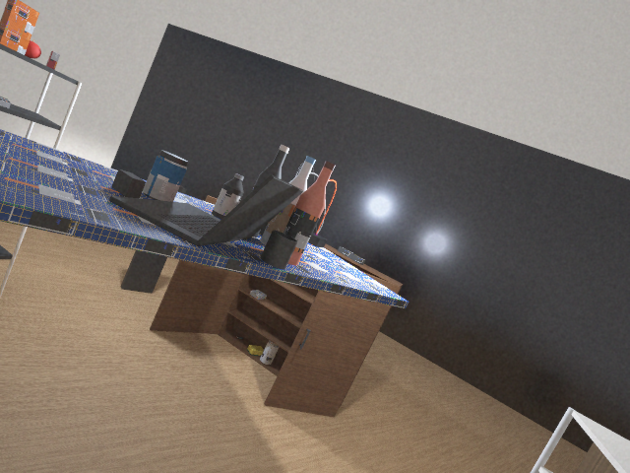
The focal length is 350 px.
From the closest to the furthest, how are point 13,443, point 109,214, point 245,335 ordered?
point 109,214 < point 13,443 < point 245,335

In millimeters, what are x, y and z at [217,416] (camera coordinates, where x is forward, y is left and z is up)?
(1603, 444, -814)

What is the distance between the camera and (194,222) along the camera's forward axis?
34.84 inches

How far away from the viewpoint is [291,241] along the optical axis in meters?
0.874

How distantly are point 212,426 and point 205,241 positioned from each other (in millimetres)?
1142

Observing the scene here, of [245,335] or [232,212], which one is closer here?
[232,212]

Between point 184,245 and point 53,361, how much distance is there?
124.0 cm

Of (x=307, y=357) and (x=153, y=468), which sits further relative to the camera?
(x=307, y=357)

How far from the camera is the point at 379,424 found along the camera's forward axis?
7.104 ft

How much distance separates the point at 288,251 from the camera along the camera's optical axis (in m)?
0.880

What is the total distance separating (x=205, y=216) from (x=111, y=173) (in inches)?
12.71

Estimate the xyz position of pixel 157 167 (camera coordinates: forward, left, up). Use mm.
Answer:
(970, 431, 190)

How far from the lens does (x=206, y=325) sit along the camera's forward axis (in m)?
2.232

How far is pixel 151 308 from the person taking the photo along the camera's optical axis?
2.242m

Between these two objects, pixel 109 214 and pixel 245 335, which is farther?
pixel 245 335

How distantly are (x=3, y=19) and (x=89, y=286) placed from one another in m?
1.413

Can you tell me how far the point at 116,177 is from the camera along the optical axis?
89.4 centimetres

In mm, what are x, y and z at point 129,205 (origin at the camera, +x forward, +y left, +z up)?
(762, 400, 67)

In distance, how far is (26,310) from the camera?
169.6 centimetres

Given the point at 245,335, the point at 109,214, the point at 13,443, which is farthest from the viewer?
the point at 245,335

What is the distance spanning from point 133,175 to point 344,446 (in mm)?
1643

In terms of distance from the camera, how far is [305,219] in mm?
967

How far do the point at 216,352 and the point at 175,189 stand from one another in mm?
1383
